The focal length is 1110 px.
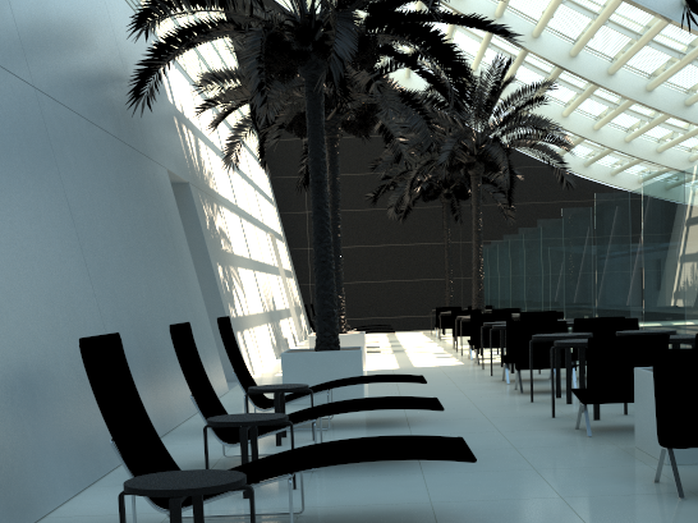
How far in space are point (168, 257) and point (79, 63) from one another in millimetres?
2879

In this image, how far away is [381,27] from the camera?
14125 mm

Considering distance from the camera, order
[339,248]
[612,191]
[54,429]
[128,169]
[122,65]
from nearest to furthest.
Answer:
[54,429]
[128,169]
[122,65]
[339,248]
[612,191]

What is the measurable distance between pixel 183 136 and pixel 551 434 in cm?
1092

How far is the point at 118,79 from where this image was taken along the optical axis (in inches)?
565

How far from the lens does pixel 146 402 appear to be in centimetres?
1067

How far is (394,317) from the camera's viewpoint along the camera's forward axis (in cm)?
3886

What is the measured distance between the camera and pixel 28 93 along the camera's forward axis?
9.73 m

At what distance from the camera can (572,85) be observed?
2942 centimetres

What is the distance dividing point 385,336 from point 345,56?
2237 centimetres

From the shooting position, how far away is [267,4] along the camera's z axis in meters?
39.2

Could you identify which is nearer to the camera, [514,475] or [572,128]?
[514,475]

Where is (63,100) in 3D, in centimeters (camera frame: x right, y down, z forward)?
(-271, -150, 1096)

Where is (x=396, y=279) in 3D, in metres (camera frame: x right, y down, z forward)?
(1.66, 0.65, 38.90)

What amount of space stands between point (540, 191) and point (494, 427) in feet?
95.3

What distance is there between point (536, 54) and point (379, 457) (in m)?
21.8

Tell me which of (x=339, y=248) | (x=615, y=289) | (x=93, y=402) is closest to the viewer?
(x=93, y=402)

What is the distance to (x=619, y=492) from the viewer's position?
22.7 feet

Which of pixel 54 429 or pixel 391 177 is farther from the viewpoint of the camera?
pixel 391 177

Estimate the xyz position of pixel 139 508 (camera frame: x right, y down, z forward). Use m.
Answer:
(-1.36, 1.59, 7.10)

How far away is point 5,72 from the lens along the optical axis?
9.21 metres

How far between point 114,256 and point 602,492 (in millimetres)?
5962

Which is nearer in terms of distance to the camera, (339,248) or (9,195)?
(9,195)
